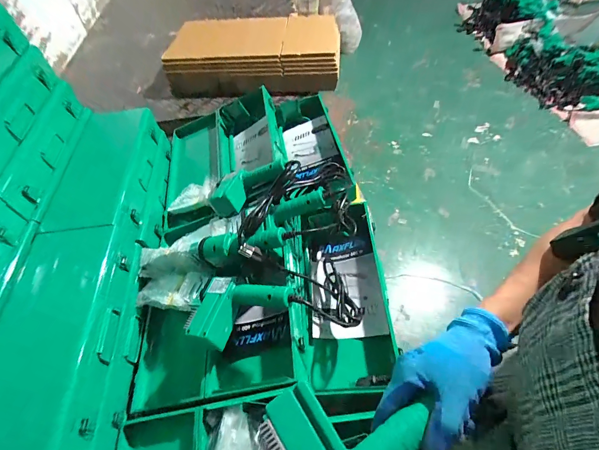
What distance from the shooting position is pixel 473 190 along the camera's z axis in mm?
1591

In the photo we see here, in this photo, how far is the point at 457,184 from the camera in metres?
1.577

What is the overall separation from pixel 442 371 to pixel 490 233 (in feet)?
4.486

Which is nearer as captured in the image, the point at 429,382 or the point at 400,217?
the point at 429,382

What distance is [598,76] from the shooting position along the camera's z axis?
1913 millimetres

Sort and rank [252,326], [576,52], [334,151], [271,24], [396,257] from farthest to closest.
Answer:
1. [576,52]
2. [396,257]
3. [271,24]
4. [334,151]
5. [252,326]

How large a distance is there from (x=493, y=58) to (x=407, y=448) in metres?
2.576

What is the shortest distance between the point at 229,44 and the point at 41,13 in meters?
0.602

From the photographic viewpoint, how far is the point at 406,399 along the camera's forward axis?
0.296 m

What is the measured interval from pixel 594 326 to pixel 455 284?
4.053 feet

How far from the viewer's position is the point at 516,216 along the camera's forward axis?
149.2cm

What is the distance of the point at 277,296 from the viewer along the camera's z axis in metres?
0.468

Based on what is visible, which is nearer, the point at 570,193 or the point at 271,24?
the point at 271,24

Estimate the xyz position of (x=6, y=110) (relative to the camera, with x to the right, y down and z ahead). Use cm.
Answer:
(-51.6, -20.2, 55.4)

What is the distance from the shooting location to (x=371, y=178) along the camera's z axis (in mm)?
1595

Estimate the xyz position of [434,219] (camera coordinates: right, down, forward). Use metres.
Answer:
(0.641, -0.026, 1.489)

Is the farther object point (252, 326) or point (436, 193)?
point (436, 193)

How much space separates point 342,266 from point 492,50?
2354 mm

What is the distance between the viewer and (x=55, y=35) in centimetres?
108.2

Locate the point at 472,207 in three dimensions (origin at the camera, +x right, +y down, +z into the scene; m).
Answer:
(0.844, -0.085, 1.532)

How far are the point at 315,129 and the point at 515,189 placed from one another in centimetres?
127.5

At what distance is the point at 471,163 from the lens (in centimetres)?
171.0

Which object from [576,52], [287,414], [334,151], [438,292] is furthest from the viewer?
[576,52]
